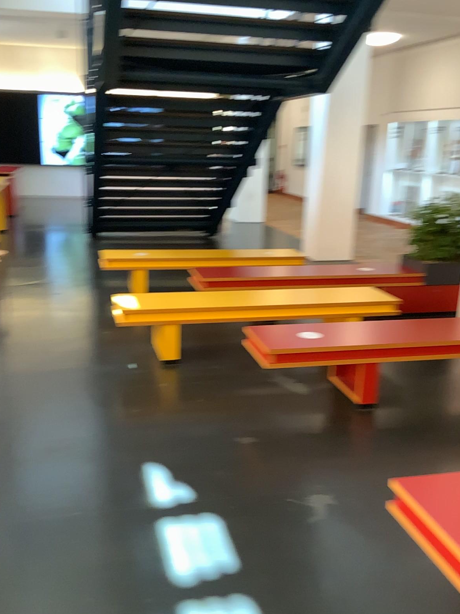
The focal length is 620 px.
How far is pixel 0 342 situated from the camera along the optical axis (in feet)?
16.1

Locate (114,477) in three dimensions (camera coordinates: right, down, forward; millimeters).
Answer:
(-573, 845, 3082)

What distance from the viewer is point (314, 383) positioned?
14.5 feet

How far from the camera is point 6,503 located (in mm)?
2815

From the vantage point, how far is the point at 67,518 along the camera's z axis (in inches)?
107

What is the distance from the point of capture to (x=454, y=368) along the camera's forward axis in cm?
470

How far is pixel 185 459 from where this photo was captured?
10.8 feet

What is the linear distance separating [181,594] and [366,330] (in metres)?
2.33

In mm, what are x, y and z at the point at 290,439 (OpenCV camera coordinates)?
(347, 756, 3574)

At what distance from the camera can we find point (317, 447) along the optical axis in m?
3.48

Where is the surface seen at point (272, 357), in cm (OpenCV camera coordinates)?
(26, 30, 380)

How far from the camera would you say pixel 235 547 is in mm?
2585

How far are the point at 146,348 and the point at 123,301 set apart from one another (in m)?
0.43

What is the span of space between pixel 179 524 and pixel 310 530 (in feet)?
1.89

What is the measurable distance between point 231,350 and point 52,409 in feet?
5.33

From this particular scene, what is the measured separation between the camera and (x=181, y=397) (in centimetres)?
407
